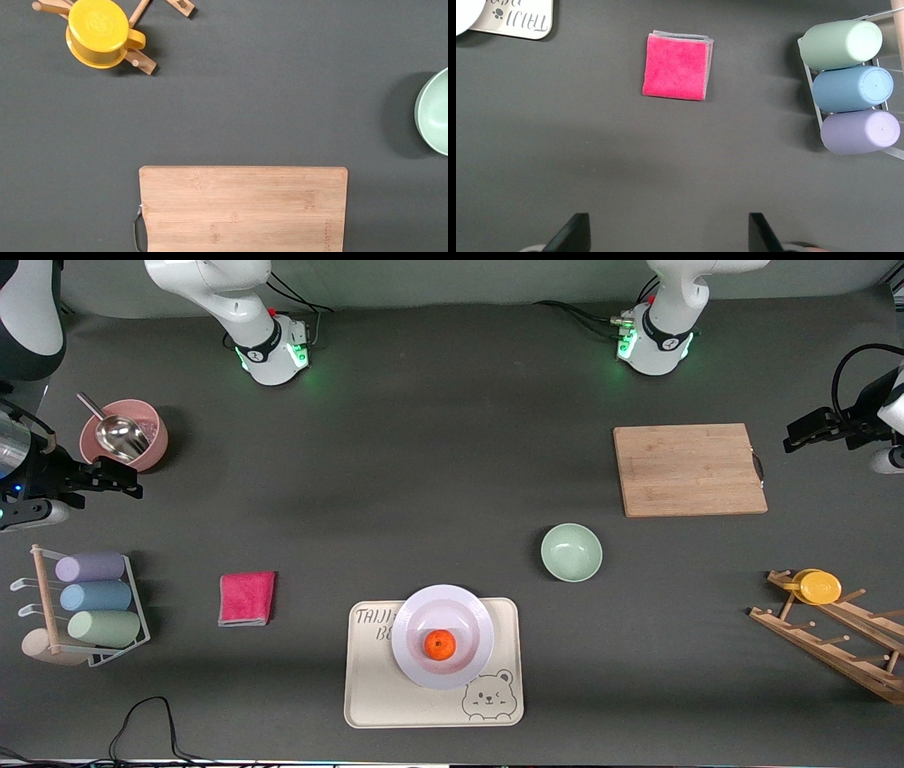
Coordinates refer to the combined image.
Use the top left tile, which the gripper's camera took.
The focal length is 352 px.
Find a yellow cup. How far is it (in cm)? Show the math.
Location: (102, 33)
Edge pixels: (73, 4), (122, 60)
Size in pixels = sqrt((122 - 73)^2 + (60 - 4)^2) = 74 px
Real size: about 8.9 cm
Depth = focal length * real size / size in pixels = 352 * 8.9 / 74 = 42.3 cm
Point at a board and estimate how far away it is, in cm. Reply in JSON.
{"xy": [244, 232], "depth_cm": 57.9}
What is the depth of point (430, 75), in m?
0.534
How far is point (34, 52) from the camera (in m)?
0.521
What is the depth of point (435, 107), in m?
0.537
